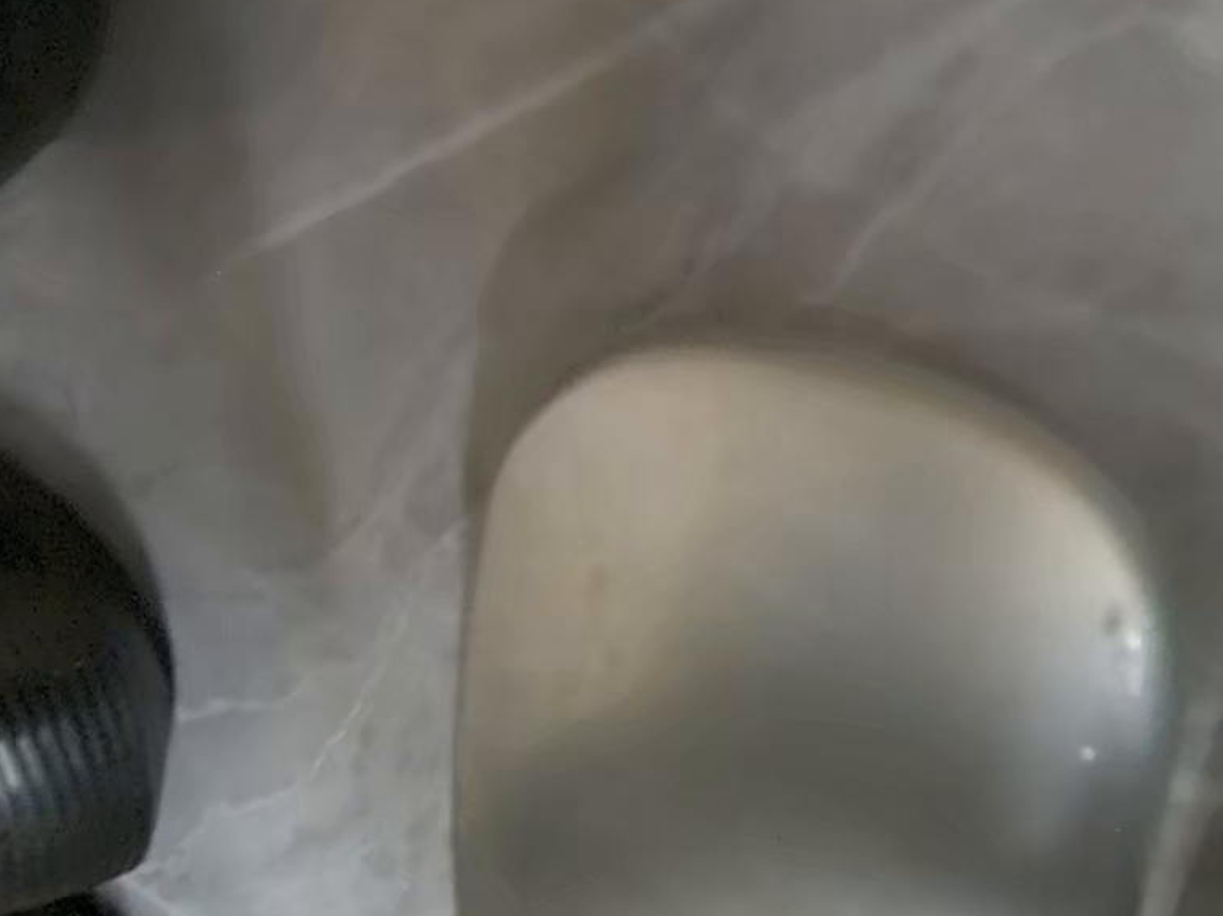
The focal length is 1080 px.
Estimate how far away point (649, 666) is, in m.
0.09
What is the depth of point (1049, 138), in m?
0.07
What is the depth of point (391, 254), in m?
0.10
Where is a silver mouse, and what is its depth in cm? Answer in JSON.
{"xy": [791, 766], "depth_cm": 8.4}
